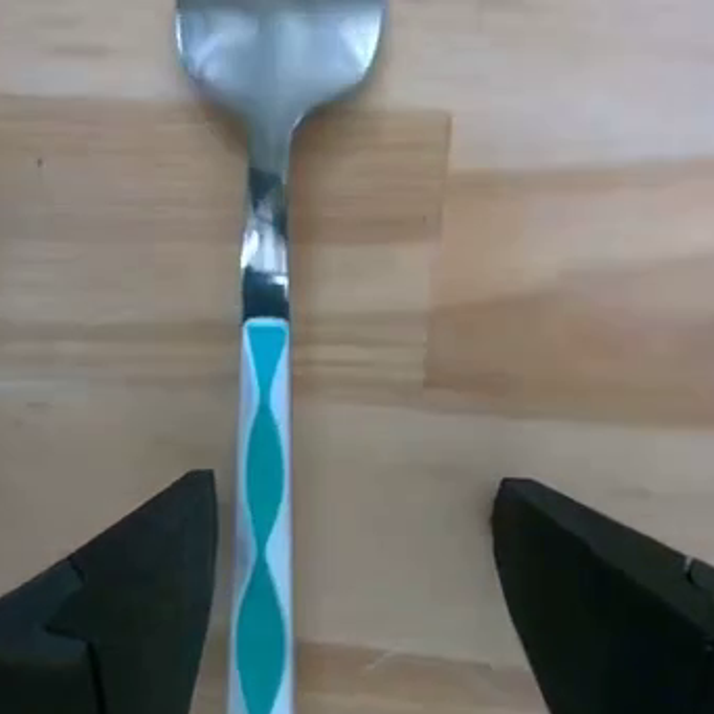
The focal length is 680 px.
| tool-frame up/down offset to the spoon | up: 0.065 m |
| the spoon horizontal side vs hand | left |
